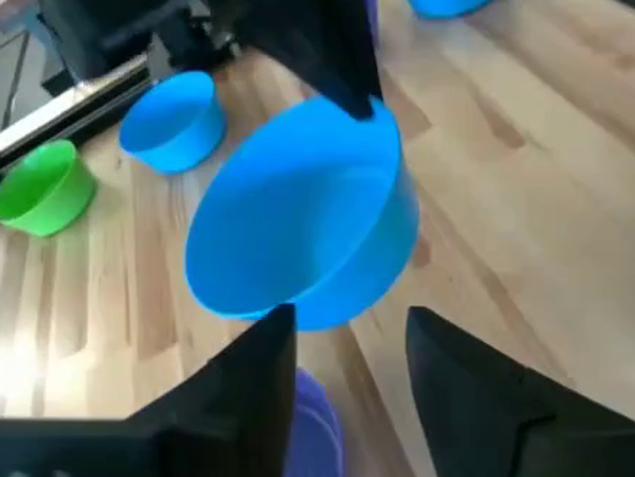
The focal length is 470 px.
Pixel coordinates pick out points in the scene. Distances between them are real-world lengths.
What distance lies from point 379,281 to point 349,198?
0.07m

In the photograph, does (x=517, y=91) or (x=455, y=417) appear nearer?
(x=455, y=417)

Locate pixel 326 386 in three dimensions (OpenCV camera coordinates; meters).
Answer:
(0.006, 0.096, 0.301)

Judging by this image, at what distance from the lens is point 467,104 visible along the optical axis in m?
0.39

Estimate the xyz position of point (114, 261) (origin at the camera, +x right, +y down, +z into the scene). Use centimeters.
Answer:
(-20.2, 2.3, 46.4)

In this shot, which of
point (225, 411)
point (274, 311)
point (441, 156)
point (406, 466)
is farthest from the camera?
point (441, 156)

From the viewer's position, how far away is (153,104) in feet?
1.75

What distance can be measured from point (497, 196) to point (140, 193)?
369 millimetres

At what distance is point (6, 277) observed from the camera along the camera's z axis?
52.5cm

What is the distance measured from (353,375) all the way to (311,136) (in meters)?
0.15

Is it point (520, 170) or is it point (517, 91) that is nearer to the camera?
point (520, 170)

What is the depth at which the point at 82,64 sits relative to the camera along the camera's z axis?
0.538 ft

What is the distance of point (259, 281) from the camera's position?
221mm

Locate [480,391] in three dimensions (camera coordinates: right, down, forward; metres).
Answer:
(0.025, 0.023, 0.070)

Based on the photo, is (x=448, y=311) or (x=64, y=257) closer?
(x=448, y=311)

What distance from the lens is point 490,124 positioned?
371 millimetres

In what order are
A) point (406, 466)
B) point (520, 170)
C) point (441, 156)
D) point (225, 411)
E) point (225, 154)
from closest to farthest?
point (225, 411), point (406, 466), point (520, 170), point (441, 156), point (225, 154)

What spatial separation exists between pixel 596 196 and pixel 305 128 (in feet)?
0.65

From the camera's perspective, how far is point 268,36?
0.684ft

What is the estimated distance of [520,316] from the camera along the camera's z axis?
0.28 meters

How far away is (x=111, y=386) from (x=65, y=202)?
24.0 cm

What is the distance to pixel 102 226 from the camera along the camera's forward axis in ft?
1.66

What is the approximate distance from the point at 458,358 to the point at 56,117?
2.483ft
